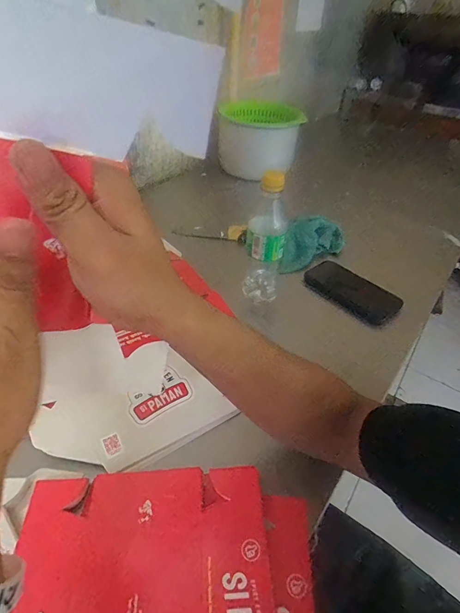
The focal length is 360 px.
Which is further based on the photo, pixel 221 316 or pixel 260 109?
pixel 260 109

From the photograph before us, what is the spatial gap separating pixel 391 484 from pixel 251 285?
37.4 centimetres

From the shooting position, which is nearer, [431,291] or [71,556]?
[71,556]

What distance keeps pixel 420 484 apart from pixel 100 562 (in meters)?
0.287

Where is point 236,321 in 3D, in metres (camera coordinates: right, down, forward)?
(0.005, 0.011, 0.272)

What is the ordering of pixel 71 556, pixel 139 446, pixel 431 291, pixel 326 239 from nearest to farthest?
pixel 71 556 → pixel 139 446 → pixel 326 239 → pixel 431 291

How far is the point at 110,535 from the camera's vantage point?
33.5 centimetres

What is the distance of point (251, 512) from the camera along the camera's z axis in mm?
348

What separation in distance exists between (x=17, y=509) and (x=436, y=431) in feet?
1.301

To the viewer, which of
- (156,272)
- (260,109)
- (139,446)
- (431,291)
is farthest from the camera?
(431,291)

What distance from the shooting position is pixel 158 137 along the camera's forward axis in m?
0.928

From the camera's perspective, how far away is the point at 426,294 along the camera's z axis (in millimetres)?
1197

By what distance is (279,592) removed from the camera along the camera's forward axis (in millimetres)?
317

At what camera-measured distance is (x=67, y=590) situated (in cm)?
30.3

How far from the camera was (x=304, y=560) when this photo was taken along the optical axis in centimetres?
32.9

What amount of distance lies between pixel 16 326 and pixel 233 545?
28.5 centimetres

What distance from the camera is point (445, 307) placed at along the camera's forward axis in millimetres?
1023

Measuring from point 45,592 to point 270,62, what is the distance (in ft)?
4.793

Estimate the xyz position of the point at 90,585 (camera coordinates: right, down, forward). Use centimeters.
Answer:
(-12.0, 24.1, 30.7)

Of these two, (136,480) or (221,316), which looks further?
(136,480)

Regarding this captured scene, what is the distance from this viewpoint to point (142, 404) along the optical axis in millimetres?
429

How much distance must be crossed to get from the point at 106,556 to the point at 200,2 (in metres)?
1.102

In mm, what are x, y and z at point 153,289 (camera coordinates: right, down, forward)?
(-43, -9, 199)
